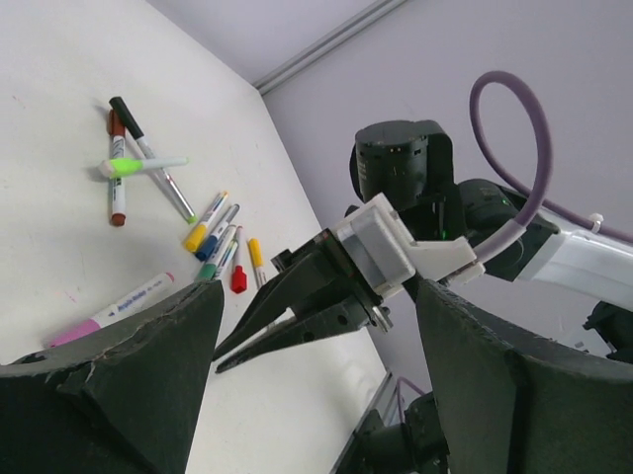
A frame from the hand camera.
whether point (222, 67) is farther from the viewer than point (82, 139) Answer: Yes.
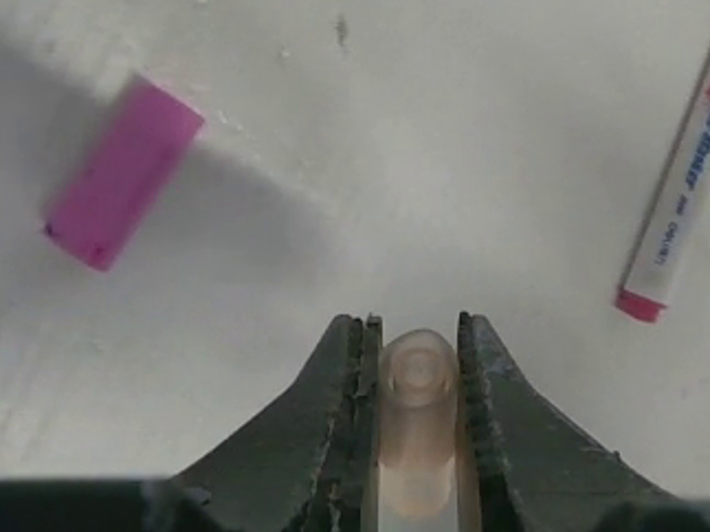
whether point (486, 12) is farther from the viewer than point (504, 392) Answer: Yes.
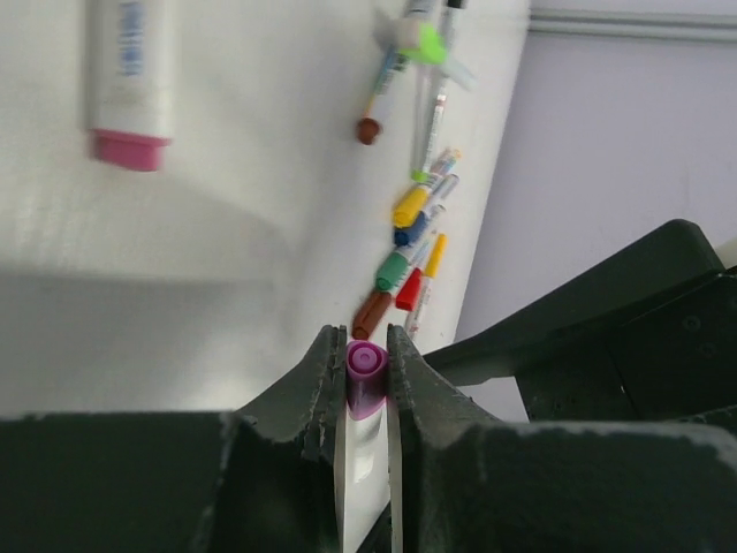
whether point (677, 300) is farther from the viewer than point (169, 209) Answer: Yes.
